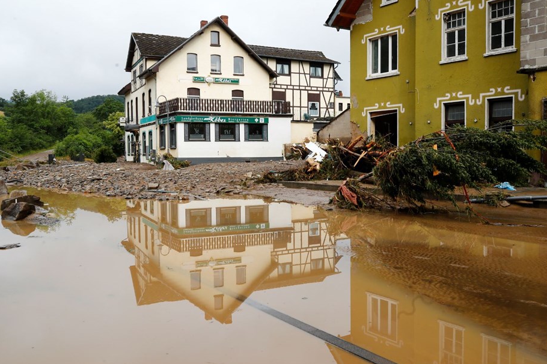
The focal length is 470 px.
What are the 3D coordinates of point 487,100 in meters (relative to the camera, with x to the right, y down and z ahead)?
(7.08, -2.69, 15.47)

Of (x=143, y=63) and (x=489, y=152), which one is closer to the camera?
(x=489, y=152)

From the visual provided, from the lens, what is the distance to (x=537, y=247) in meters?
7.23

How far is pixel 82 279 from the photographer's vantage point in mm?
5818

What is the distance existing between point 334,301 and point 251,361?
161 centimetres

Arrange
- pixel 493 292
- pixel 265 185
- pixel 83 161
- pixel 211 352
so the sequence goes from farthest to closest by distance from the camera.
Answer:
pixel 83 161
pixel 265 185
pixel 493 292
pixel 211 352

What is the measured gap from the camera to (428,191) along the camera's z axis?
9.92 metres

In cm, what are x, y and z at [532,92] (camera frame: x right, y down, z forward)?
(743, -257, 1341)

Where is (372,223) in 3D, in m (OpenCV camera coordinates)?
(2.08, 0.87, 9.84)

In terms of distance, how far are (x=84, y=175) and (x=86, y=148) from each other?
3474 centimetres

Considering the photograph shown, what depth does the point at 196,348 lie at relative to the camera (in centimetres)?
374

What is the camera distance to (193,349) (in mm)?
3727

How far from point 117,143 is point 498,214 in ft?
168

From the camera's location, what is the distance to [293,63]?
152ft

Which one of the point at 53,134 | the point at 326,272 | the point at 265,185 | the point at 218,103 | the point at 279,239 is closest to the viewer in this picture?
the point at 326,272

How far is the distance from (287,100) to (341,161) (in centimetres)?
2922

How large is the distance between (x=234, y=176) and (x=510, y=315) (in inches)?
659

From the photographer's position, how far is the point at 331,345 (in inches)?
150

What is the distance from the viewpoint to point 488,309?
14.9ft

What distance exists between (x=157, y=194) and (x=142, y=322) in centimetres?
1231

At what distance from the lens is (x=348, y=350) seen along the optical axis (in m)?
3.73

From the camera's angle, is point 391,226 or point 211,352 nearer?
point 211,352

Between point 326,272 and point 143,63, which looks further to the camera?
point 143,63
